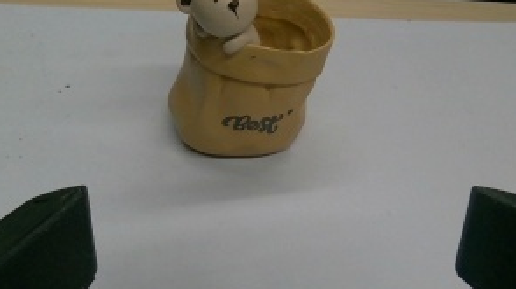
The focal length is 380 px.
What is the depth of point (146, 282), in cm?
17.9
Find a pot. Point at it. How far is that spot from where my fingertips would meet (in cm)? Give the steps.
Where the fingertips would meet: pixel (283, 221), depth ≈ 11.4 cm
Pot: pixel (253, 76), depth ≈ 19.0 cm
Forward = object depth - fingertip depth = 19.0 - 11.4 = 7.6 cm
Right of the fingertips ≈ -0.8 cm
Down from the fingertips ≈ -6.7 cm
Total distance = sqrt(forward^2 + right^2 + down^2) = sqrt(7.6^2 + (-0.8)^2 + (-6.7)^2) = 10.2 cm
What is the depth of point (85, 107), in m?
0.24
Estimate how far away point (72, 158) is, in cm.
21.7
